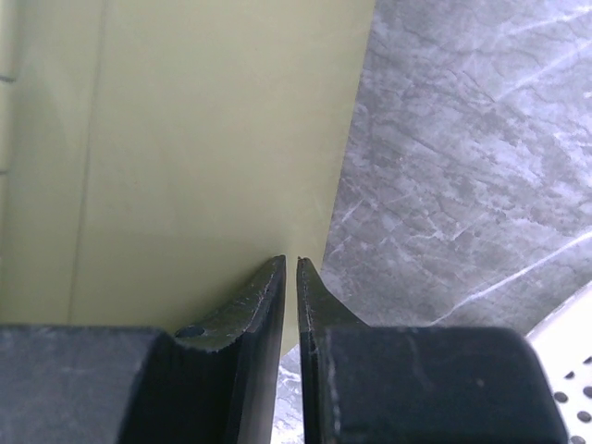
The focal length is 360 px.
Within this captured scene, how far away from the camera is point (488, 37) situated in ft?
0.585

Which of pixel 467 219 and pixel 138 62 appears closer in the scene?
pixel 138 62

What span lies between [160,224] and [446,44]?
170mm

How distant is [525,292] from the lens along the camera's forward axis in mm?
178

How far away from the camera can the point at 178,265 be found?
0.101 m

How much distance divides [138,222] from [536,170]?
0.578ft

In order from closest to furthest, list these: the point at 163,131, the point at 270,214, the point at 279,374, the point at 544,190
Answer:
the point at 163,131 → the point at 270,214 → the point at 544,190 → the point at 279,374

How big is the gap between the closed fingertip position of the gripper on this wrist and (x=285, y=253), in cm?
1.2

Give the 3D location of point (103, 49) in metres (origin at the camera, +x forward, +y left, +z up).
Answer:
(0.071, 0.039, 0.034)

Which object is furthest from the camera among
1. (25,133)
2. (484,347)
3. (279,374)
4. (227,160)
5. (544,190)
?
(279,374)

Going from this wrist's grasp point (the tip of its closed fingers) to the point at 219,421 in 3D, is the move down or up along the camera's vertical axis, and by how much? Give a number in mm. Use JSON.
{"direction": "down", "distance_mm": 17}

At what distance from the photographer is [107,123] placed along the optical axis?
0.075 m

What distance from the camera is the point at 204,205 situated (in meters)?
0.105

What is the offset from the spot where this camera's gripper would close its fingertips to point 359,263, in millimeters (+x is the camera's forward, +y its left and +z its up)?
(59, -37, -6)

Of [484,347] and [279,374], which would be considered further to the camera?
[279,374]

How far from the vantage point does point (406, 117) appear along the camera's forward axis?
19.5cm

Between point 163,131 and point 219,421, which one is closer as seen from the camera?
point 219,421

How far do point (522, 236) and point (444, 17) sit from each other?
118 millimetres

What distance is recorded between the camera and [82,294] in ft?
0.249

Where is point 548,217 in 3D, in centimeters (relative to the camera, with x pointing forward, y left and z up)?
(17.2, -11.7, 0.1)

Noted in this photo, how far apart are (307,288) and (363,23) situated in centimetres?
15.2

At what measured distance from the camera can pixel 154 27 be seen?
0.260 ft

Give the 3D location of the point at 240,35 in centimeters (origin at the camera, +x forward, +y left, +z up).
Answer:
(10.5, 1.8, 5.3)

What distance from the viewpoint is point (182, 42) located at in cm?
8.7

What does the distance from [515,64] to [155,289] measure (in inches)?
7.38

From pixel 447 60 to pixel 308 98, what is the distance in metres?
0.085

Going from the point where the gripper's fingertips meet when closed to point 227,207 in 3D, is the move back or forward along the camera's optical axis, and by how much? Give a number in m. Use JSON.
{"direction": "back", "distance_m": 0.034}
